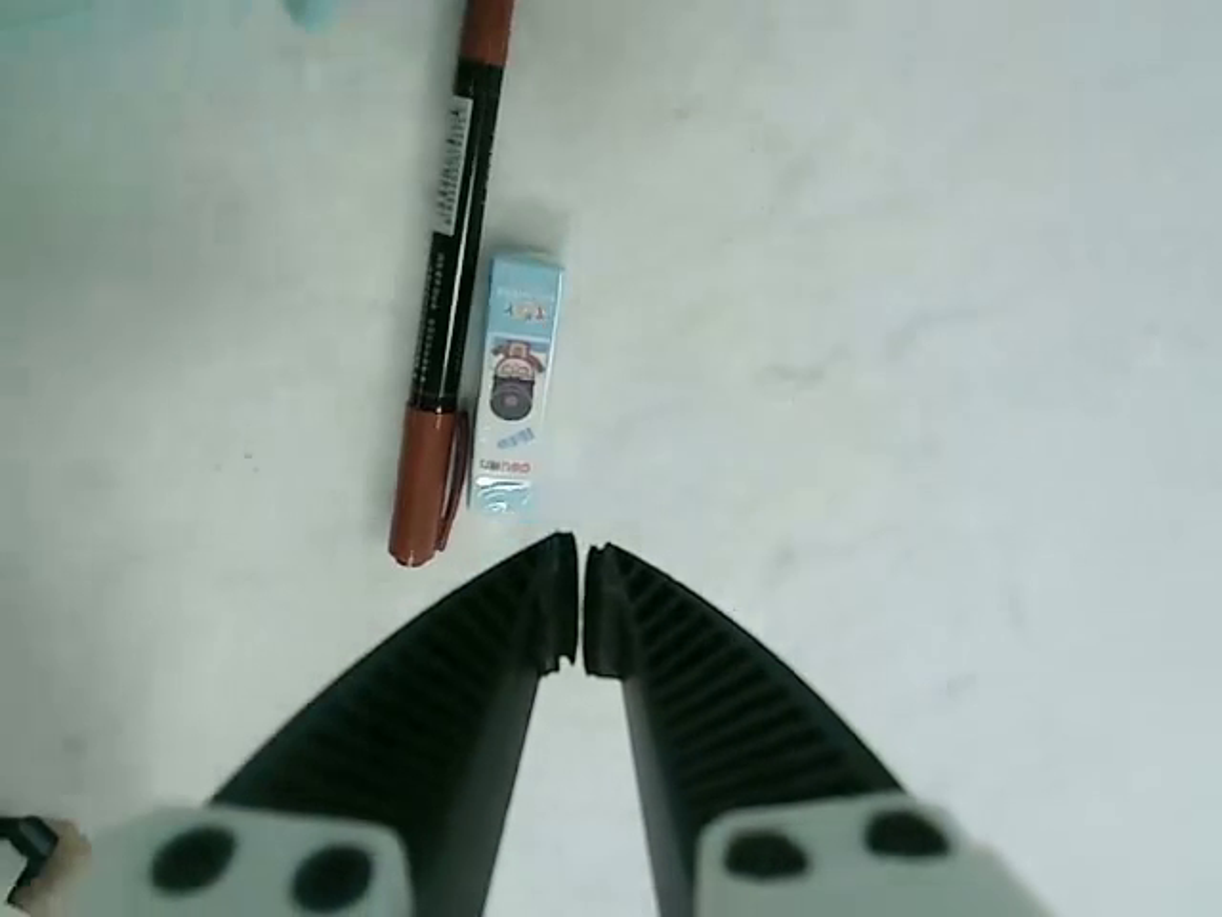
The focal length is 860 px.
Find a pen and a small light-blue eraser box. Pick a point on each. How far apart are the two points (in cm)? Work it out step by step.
Pen: pixel (430, 463), depth ~ 20.8 cm
Small light-blue eraser box: pixel (527, 285), depth ~ 20.1 cm
Gap across the image ~ 4.8 cm
Depth gap = 20.8 - 20.1 = 0.7 cm
Total distance = sqrt(gap across the image**2 + depth gap**2) = sqrt(4.8**2 + 0.7**2) = 4.9 cm
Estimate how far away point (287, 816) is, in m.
0.082
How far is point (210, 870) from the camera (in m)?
0.072
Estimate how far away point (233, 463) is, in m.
0.211
